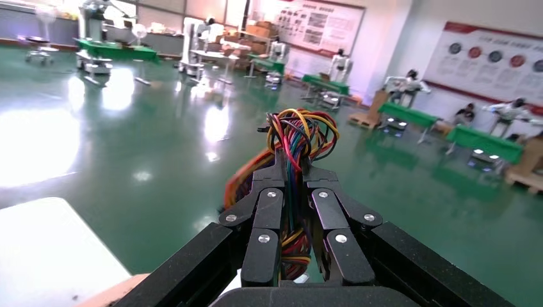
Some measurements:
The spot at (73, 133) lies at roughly two hundred seventy-seven centimetres from the camera.
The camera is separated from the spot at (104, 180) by two hundred twenty-four centimetres.
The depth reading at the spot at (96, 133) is two hundred eighty-eight centimetres.
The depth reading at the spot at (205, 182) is two hundred fifty-five centimetres.
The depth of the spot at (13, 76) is three hundred seventy-two centimetres.
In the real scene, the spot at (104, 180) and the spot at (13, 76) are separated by two hundred eighty-nine centimetres, point to point.
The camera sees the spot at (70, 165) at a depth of two hundred thirty-two centimetres.
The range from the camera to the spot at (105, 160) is two hundred forty-eight centimetres.
